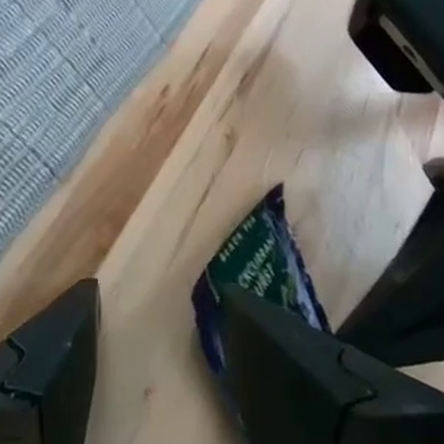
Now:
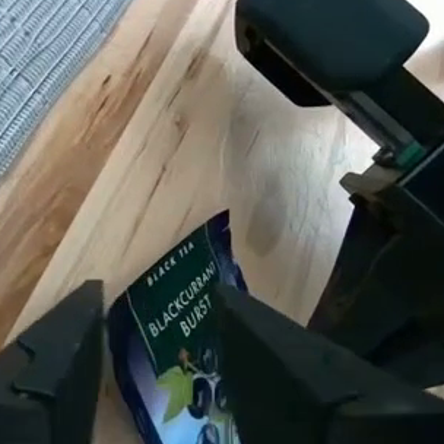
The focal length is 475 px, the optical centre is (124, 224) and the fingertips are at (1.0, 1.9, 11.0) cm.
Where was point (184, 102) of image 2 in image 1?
[235, 116]
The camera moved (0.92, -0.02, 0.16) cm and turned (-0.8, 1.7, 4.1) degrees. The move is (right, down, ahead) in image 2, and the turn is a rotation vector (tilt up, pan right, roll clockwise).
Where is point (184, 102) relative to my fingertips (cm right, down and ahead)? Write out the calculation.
Match in image 1: (235, 116)
Lens distortion: small
Without the rotation = (235, 116) rotated by (0.8, -1.7, -4.1) degrees = (212, 103)
Disparity in x = 212 - 184 = 28 px
Pixels from centre = 212 - 124 = 88 px
Depth = (focal length * move right - pixels from centre * move ahead) / disparity = (475 * 0.92 - 88 * 0.16) / 28 = (437 - 14.08) / 28 = 422.92 / 28 = 15.1 cm
Right of the camera = (x - centre x) * depth / focal length = (184 - 124) * 15.1 / 475 = 1.9 cm
Down from the camera = (y - centre y) * depth / focal length = (102 - 224) * 15.1 / 475 = -3.9 cm
From the fingertips = (right, down, depth) - fingertips = (1.9, -3.9, 15.1) - (1.0, 1.9, 11.0) = (0.9, -5.8, 4.1) cm
Between the fingers? no
